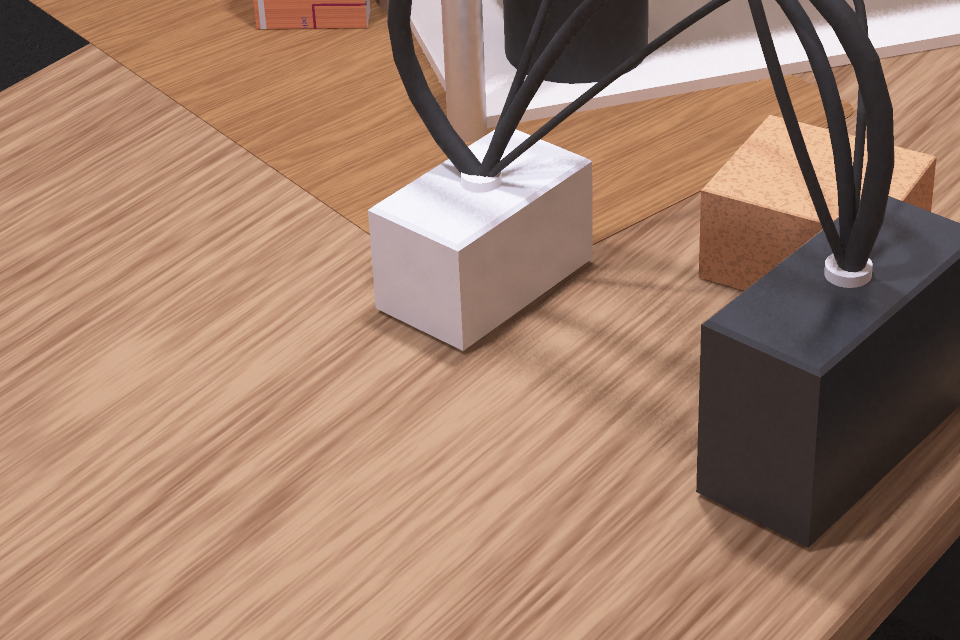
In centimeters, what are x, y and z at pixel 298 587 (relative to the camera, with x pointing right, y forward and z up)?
(-7.2, 85.7, -10.6)

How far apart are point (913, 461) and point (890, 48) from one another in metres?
0.35

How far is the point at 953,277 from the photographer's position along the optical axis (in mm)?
874

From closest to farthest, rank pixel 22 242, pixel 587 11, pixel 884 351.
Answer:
1. pixel 884 351
2. pixel 587 11
3. pixel 22 242

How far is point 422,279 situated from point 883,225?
21.0 centimetres

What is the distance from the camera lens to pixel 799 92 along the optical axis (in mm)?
1157

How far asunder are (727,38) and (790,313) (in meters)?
0.39

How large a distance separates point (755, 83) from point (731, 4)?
0.08m

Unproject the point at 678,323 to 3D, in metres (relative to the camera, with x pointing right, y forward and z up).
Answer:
(0.091, 0.992, -0.002)

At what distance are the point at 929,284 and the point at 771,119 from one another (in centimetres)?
20.3

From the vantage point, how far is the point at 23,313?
40.04 inches

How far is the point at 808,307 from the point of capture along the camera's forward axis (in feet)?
2.77

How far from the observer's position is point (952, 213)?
1.06 metres

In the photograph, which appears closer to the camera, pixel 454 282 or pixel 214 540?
pixel 214 540

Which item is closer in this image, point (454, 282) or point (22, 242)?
point (454, 282)

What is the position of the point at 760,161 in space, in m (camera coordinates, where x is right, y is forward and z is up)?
(0.131, 1.008, 0.074)

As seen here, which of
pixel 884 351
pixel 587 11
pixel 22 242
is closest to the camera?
pixel 884 351

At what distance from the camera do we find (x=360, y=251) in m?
1.05

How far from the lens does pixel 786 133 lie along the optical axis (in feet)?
3.37

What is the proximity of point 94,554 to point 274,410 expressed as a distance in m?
0.11

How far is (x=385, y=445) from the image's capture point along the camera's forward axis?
92.7cm

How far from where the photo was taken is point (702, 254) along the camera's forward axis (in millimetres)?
1011

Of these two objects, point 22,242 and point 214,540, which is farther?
point 22,242
